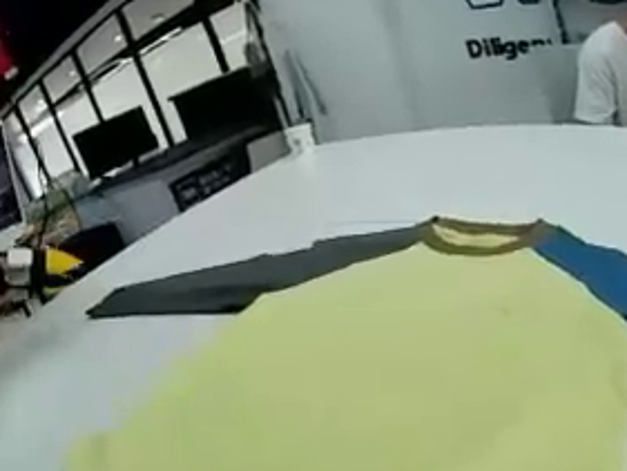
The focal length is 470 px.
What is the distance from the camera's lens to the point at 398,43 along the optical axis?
2585 mm

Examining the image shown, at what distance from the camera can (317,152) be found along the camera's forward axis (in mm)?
1289

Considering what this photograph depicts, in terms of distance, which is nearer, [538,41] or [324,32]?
[538,41]

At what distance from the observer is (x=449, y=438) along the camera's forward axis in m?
0.251

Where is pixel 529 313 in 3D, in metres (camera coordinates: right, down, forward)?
(0.172, 0.052, 0.342)

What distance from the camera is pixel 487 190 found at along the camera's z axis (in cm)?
63.6

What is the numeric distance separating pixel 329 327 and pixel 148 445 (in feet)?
0.606

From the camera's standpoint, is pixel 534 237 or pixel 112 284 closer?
pixel 534 237

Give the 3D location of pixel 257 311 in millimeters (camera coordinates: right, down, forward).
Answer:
(-57, 78, 476)

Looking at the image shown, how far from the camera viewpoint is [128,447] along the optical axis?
1.067 feet

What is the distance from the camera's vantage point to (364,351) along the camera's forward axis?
1.176 feet

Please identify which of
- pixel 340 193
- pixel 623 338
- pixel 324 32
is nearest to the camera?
pixel 623 338

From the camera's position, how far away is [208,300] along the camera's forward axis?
55.3cm

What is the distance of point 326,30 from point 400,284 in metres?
2.586

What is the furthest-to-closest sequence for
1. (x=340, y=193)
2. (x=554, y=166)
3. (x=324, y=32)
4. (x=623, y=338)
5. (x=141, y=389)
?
(x=324, y=32), (x=340, y=193), (x=554, y=166), (x=141, y=389), (x=623, y=338)

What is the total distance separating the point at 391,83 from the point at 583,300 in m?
2.560

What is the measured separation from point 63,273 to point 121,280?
0.769 ft

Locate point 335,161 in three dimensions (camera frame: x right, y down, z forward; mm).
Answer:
(54, -176, 1105)

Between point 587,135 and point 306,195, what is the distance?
1.927 feet

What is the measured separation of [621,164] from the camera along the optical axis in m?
0.632

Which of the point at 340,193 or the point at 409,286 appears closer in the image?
the point at 409,286

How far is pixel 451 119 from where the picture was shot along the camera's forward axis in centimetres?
270.6

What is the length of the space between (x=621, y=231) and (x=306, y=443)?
403mm
